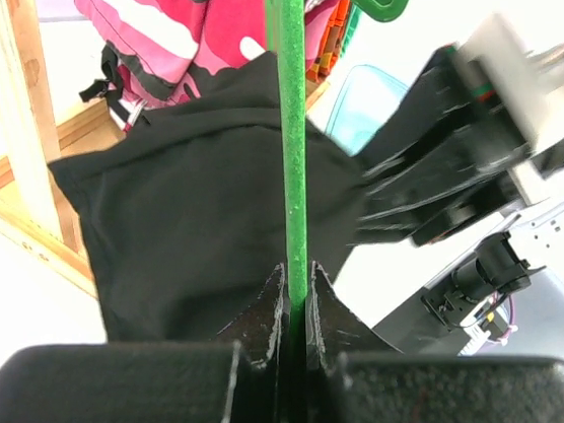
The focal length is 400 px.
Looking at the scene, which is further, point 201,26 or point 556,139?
point 201,26

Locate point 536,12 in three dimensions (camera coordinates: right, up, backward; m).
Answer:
(0.480, 0.376, -0.727)

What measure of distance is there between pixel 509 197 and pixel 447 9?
2.733 ft

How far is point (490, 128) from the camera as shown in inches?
6.06

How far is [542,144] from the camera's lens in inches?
5.92

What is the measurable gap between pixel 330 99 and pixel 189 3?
489mm

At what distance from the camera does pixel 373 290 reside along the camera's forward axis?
2.003 feet

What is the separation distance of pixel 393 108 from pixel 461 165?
723 mm

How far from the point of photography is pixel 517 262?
0.548m

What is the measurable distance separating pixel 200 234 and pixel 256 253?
3.5cm

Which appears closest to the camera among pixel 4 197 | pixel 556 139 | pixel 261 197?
pixel 556 139

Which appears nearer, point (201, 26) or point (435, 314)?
point (201, 26)

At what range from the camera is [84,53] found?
26.71 inches

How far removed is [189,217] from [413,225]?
0.126 meters

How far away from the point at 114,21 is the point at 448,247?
2.065 ft

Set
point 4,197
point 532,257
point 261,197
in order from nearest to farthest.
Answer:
1. point 261,197
2. point 4,197
3. point 532,257

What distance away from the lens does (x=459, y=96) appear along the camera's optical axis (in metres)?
0.159

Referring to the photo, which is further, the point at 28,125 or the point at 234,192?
the point at 28,125

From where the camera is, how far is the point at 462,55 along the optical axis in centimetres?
16.0

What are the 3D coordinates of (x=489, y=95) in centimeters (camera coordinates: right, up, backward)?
(8.3, 4.6, -15.5)

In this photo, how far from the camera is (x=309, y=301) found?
4.04 inches

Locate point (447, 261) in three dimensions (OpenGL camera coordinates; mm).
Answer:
(300, -90, -701)

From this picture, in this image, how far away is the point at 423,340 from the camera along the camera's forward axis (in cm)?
58.5
